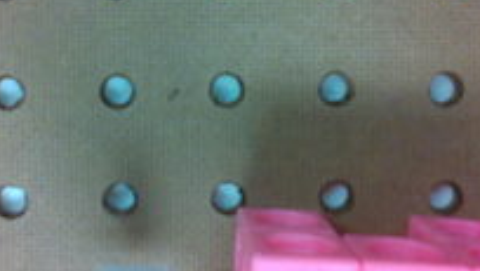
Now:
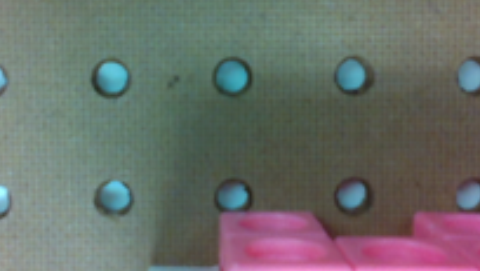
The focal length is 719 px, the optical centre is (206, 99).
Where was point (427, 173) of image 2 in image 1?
[402, 176]
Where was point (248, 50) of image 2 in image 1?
[240, 66]
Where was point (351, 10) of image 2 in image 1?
[333, 30]
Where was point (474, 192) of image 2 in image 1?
[445, 193]
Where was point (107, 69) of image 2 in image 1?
[113, 83]
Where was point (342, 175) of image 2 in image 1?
[326, 178]
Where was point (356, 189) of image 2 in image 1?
[339, 191]
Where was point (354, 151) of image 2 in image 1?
[336, 157]
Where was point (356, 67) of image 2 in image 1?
[338, 81]
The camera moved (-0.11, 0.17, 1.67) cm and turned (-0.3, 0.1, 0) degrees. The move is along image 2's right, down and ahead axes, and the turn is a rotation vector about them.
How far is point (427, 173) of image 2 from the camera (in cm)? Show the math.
In image 1: (402, 176)
Lens distortion: small
With the camera's turn undone = (402, 176) rotated by (0.3, -0.1, 0) degrees = (401, 172)
Disparity in x = 401 − 427 = -26 px
Pixels from centre = 401 − 206 = 195 px
Depth = (focal length × move right − pixels from centre × move ahead) / disparity = (719 × (-0.11) − 195 × 1.67) / (-26) = (-79.09 − 325.65) / (-26) = -404.74 / (-26) = 15.6 cm
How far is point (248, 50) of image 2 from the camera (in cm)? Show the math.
In image 1: (240, 66)
Lens distortion: small
With the camera's turn undone = (240, 66) rotated by (0.3, -0.1, 0) degrees = (239, 62)
Disparity in y = 62 − 50 = 12 px
Pixels from centre = 62 − 99 = -37 px
Depth = (focal length × move down − pixels from centre × move ahead) / disparity = (719 × 0.17 − (-37) × 1.67) / 12 = (122.23 − (-61.79)) / 12 = 184.02 / 12 = 15.3 cm
